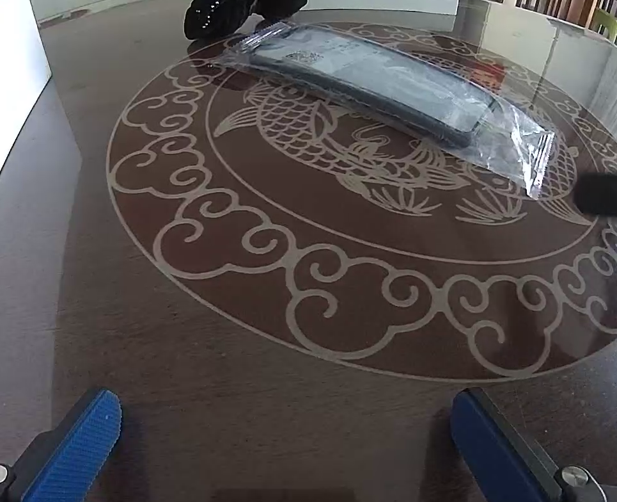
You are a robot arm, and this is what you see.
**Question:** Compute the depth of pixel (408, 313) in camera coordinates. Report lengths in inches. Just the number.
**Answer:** 5.3

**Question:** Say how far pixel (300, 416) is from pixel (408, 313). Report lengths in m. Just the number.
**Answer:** 0.052

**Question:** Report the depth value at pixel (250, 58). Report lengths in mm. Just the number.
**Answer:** 239

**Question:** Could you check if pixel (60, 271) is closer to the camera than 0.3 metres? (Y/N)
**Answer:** Y.

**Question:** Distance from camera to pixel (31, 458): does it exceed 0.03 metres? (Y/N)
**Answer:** Y.

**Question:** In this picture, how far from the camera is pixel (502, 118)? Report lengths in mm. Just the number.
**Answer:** 210

